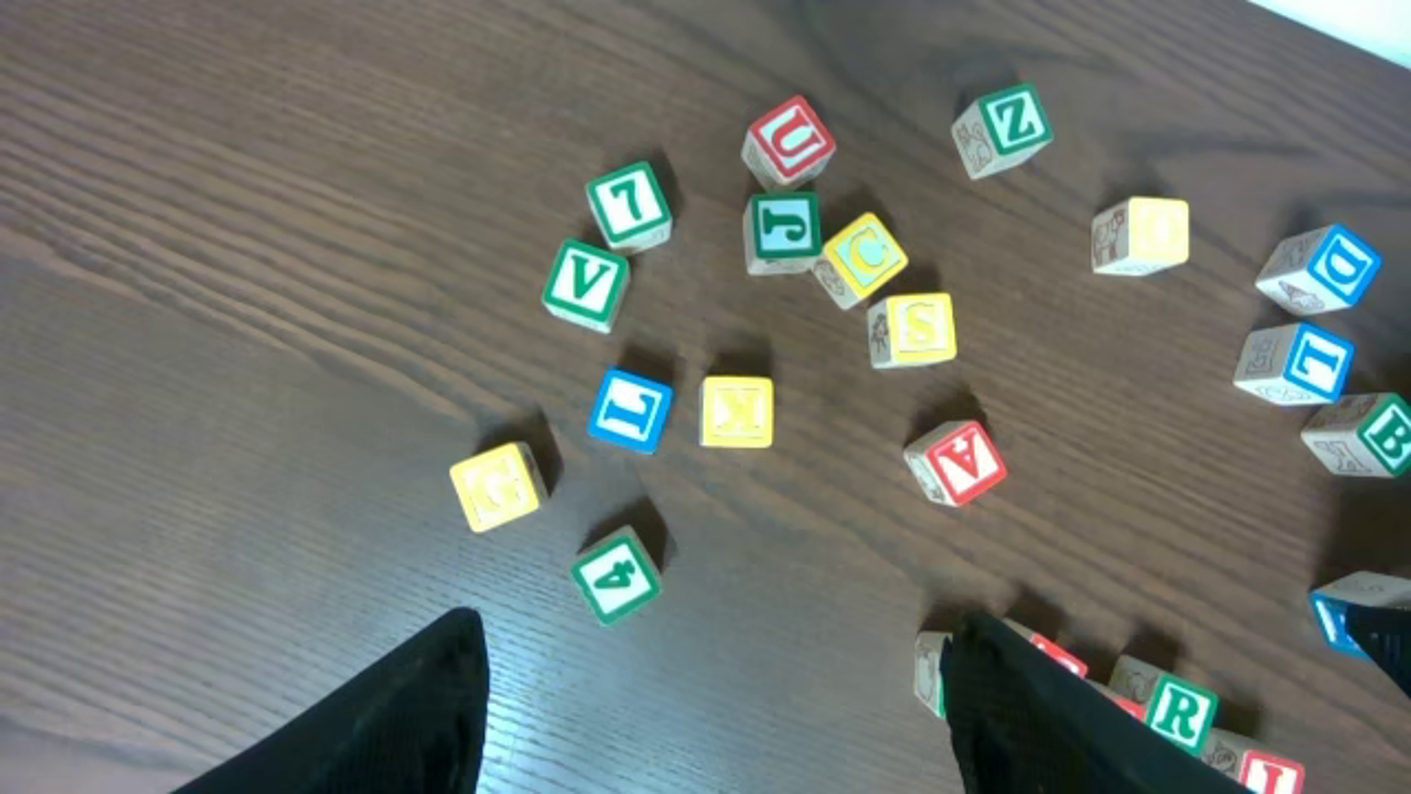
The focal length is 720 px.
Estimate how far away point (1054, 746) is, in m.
0.066
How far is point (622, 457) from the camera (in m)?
0.336
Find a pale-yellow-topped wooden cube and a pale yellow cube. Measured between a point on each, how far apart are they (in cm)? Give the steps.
Pale-yellow-topped wooden cube: at (1138, 228), depth ~ 33.3 cm
Pale yellow cube: at (913, 318), depth ~ 32.2 cm
Difference across the image ~ 11.8 cm
Depth difference = 33.3 - 32.2 = 1.1 cm
Total distance = sqrt(difference across the image**2 + depth difference**2) = sqrt(11.8**2 + 1.1**2) = 11.9 cm
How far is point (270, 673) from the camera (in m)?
0.318
